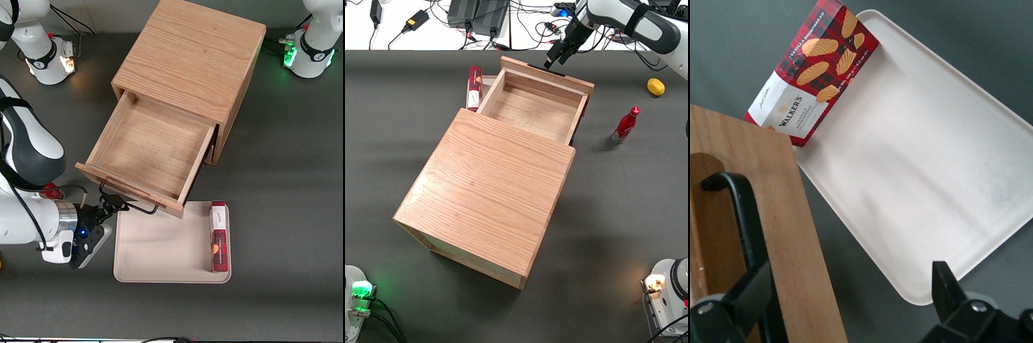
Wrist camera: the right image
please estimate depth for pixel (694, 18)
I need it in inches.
Around 26.2 in.
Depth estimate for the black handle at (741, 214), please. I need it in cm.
Around 17.5 cm.
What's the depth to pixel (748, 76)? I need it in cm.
Around 56.3 cm.
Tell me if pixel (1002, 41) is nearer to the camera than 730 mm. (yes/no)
Yes.
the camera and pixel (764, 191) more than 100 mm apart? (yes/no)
Yes.
